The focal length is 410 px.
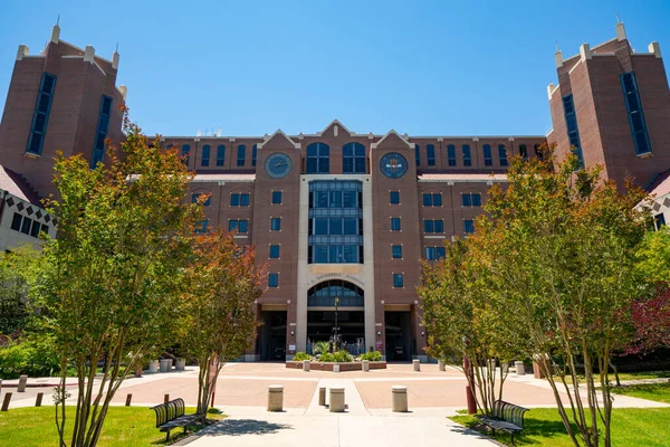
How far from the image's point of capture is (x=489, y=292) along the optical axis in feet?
33.1

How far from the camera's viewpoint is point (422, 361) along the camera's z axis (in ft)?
161

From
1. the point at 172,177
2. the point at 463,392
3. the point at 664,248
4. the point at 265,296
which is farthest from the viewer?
the point at 265,296

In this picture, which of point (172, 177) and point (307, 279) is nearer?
point (172, 177)

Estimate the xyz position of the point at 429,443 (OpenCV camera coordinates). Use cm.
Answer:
(242, 563, 1054)

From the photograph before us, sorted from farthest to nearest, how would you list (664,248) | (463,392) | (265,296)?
(265,296)
(664,248)
(463,392)

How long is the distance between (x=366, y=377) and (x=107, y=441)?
2150 cm

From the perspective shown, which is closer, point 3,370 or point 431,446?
point 431,446

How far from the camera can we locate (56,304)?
7.82 m

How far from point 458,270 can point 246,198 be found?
43.0 meters

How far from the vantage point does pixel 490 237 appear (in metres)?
10.5

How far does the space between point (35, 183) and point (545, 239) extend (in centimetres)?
5357

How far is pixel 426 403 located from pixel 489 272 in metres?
9.77

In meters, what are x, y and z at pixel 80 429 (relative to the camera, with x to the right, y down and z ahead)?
(-4.50, 3.65, 7.28)

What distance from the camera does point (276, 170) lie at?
54344 millimetres

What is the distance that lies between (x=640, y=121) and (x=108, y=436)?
57.8m

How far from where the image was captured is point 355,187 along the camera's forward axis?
5356 cm

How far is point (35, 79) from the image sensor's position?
49.5m

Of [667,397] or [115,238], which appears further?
[667,397]

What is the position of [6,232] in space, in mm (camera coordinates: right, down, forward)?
(-31050, 896, 38812)

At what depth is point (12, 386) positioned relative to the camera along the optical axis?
22141 mm

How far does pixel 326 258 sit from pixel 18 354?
31.6 metres

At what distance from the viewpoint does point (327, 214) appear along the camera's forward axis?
5253 centimetres
